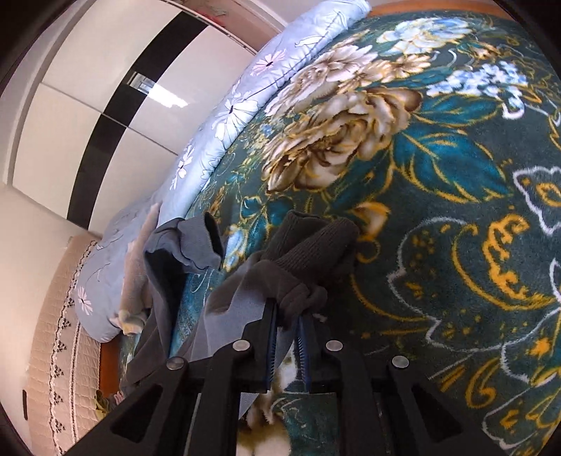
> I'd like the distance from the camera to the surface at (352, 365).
2.6 inches
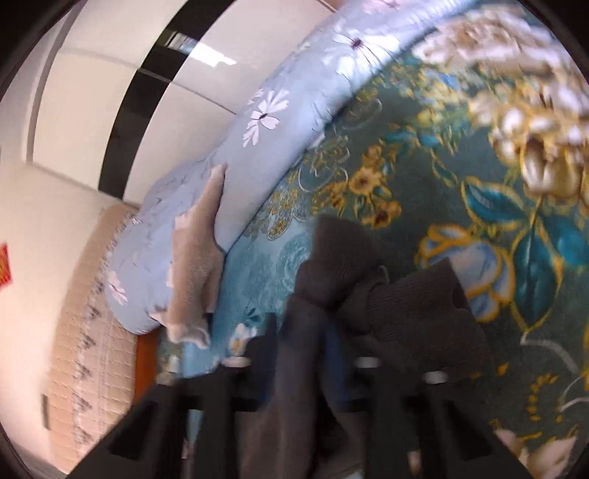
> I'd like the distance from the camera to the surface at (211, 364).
15.4 inches
